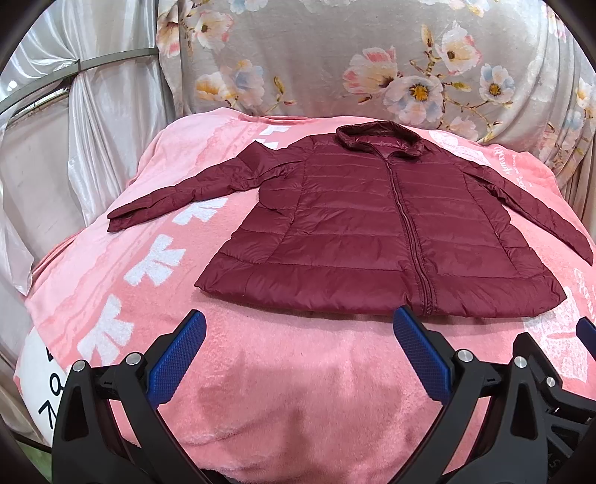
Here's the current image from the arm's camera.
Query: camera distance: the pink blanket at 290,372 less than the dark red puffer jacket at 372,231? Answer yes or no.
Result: Yes.
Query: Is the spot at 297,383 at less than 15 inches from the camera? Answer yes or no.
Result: Yes.
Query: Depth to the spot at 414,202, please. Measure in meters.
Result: 0.359 meters.
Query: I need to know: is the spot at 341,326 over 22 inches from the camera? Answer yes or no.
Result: No.
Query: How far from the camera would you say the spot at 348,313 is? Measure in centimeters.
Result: 21.4 centimeters.
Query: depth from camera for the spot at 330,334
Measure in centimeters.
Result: 22.2 centimeters.
